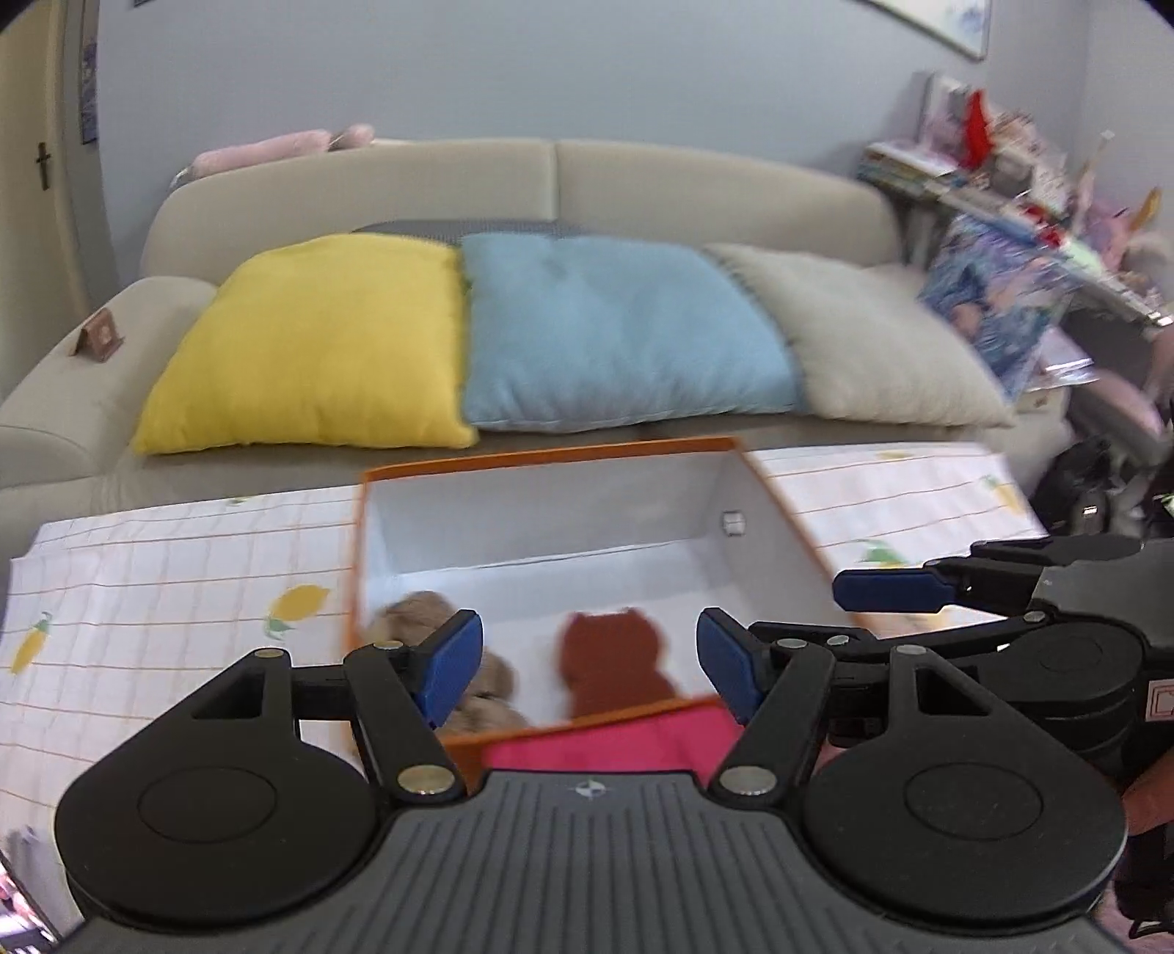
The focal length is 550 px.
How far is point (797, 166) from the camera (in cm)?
127.6
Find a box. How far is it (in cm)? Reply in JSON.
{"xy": [662, 528], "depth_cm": 48.0}
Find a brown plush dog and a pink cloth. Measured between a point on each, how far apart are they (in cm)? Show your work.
Brown plush dog: at (609, 657), depth ≈ 36.0 cm
Pink cloth: at (690, 740), depth ≈ 23.4 cm
Offset in the image plane ≈ 3.4 cm
Depth offset = 36.0 - 23.4 = 12.6 cm
Distance = √(offset in the image plane² + depth offset²) = √(3.4² + 12.6²) = 13.1 cm
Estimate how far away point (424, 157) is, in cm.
98.4
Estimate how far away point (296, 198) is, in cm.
93.8
